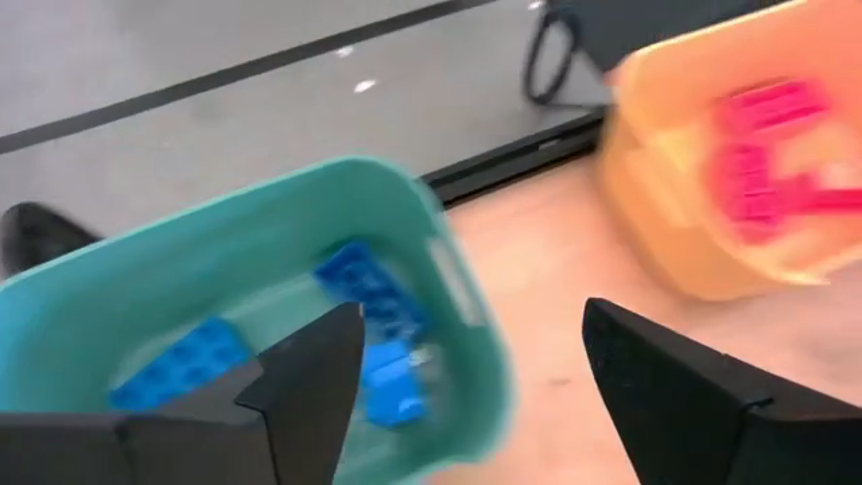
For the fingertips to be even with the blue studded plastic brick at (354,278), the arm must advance 0.132 metres.
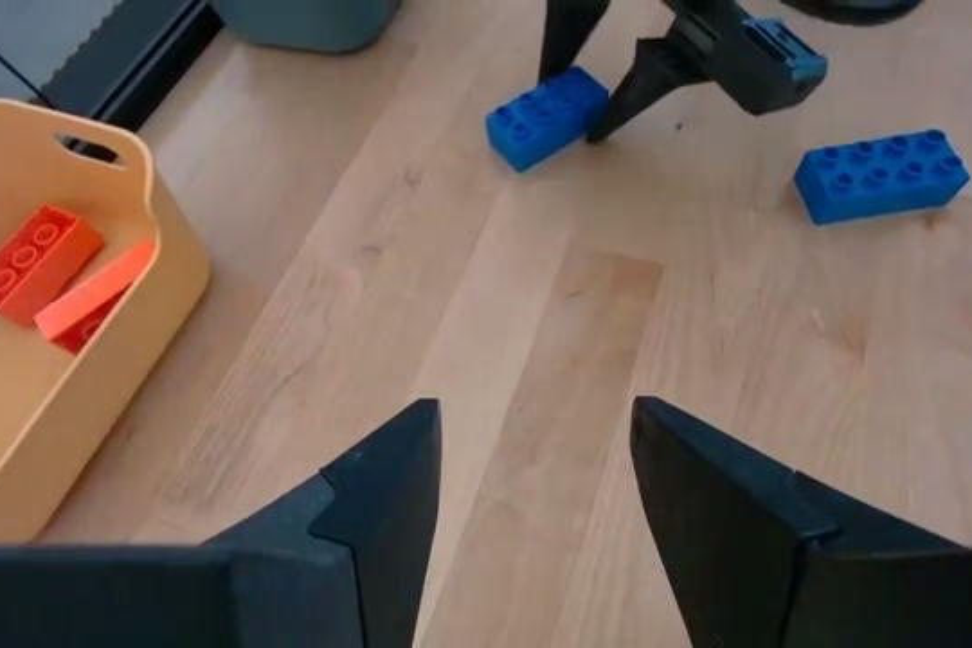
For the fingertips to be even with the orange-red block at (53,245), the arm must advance 0.212 metres.
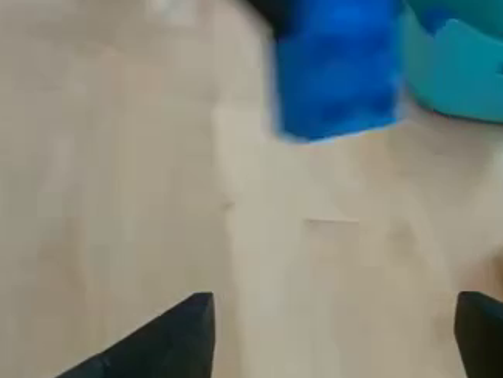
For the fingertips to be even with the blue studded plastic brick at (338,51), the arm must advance 0.048 metres.
